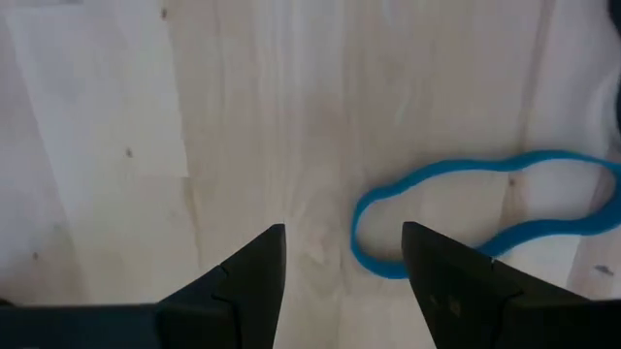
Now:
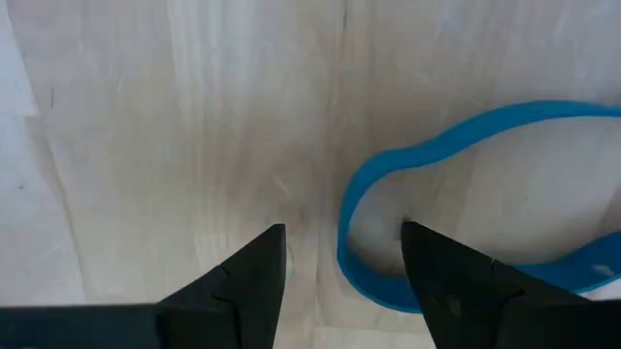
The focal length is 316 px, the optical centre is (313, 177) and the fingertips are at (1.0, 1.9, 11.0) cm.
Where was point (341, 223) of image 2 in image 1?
[351, 230]
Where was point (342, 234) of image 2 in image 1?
[352, 236]
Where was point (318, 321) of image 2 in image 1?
[342, 291]
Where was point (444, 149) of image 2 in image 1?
[405, 185]
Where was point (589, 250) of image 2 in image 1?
[496, 239]
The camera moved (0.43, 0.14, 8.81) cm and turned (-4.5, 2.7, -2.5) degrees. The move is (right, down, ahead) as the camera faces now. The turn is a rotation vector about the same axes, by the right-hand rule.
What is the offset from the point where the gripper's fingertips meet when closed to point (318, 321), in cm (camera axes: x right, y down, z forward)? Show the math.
Same point in image 1: (342, 291)
Lens distortion: small
With the camera's turn undone = (342, 291) rotated by (4.5, -2.7, 2.5) degrees = (322, 264)
Parallax in y = 264 - 321 = -57 px
Pixels from centre = 264 - 177 = 87 px
Depth = (focal length * move down - pixels from centre * move ahead) / parallax = (316 * 0.14 - 87 * 8.81) / (-57) = (44.24 - 766.47) / (-57) = -722.23 / (-57) = 12.7 cm
Right of the camera = (x - centre x) * depth / focal length = (318 - 313) * 12.7 / 316 = 0.2 cm
Down from the camera = (y - centre y) * depth / focal length = (321 - 177) * 12.7 / 316 = 5.8 cm
Offset = (right, down, depth) - fingertips = (0.2, 5.8, 12.7) - (1.0, 1.9, 11.0) = (-0.8, 3.9, 1.7) cm
Would the fingertips close on that exact spot? no
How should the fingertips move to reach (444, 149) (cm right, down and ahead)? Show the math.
Same point in image 1: (405, 185)
Lens distortion: small
With the camera's turn undone = (405, 185) rotated by (4.5, -2.7, 2.5) degrees = (389, 164)
Parallax in x = 389 - 444 = -55 px
Pixels from centre = 389 - 313 = 76 px
Depth = (focal length * move right - pixels from centre * move ahead) / parallax = (316 * 0.43 - 76 * 8.81) / (-55) = (135.88 - 669.56) / (-55) = -533.68 / (-55) = 9.7 cm
Right of the camera = (x - centre x) * depth / focal length = (444 - 313) * 9.7 / 316 = 4.0 cm
Down from the camera = (y - centre y) * depth / focal length = (149 - 177) * 9.7 / 316 = -0.9 cm
Offset = (right, down, depth) - fingertips = (4.0, -0.9, 9.7) - (1.0, 1.9, 11.0) = (3.0, -2.8, -1.3) cm
Would the fingertips close on that exact spot? no
